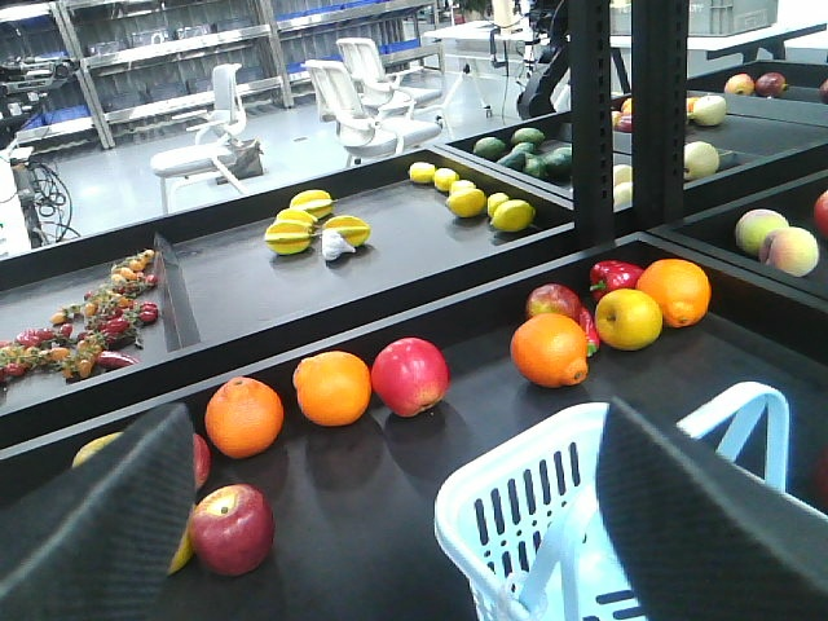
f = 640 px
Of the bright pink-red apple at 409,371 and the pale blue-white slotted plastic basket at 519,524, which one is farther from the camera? the bright pink-red apple
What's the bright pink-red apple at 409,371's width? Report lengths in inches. 3.5in
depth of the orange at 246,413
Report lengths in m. 0.739m
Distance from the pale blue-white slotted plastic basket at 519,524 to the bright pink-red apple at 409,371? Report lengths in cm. 26.3cm
